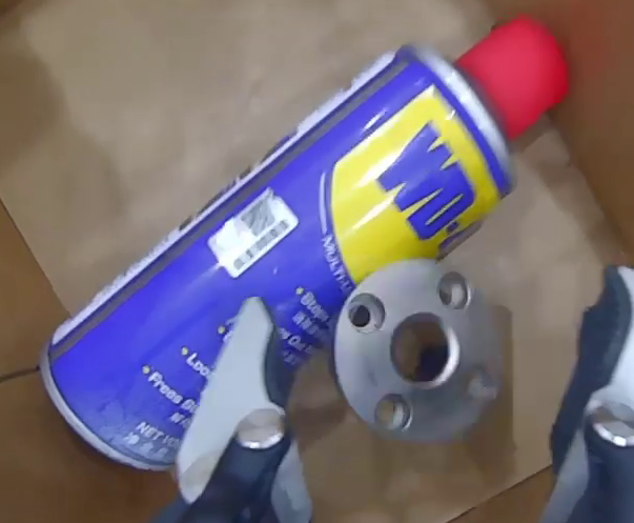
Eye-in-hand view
Quick one: depth of the spot at <206, 428>?
A: 9.4 cm B: 14.8 cm
Answer: A
Report the point-to-point distance between the can at <311, 219> and the spot at <45, 217>.
A: 14.3 cm B: 60.6 cm C: 124.7 cm D: 29.5 cm
Answer: A
Need depth of the spot at <27, 417> from the camera.
A: 32.9 cm B: 18.5 cm
Answer: B
What's the camera depth reading for the can at <311, 219>?
A: 10.4 cm B: 15.3 cm C: 7.1 cm
Answer: B
What's the camera depth reading for the box floor at <183, 74>?
A: 23.0 cm B: 4.8 cm C: 10.5 cm
Answer: A
What distance separates the spot at <299, 327> from the camera?
A: 4.9 cm B: 2.7 cm C: 8.9 cm D: 16.2 cm
Answer: D
